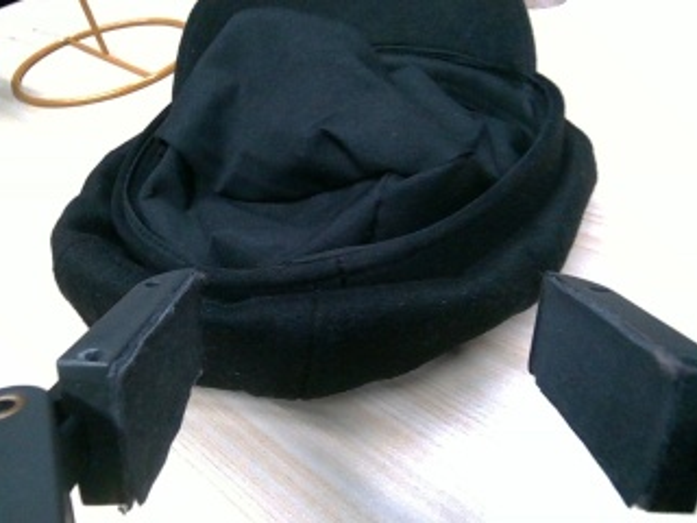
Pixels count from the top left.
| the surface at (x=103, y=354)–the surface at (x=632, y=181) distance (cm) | 24.9 |
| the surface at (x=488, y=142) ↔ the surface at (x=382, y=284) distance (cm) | 6.8 |
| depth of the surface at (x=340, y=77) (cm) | 17.0 |
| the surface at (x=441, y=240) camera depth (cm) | 14.8 |
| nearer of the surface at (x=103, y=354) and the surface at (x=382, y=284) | surface at (x=103, y=354) |
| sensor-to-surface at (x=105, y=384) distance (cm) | 6.1 |
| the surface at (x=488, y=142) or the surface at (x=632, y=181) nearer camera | surface at (x=488, y=142) |
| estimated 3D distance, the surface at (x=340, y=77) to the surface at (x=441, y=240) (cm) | 7.1 |
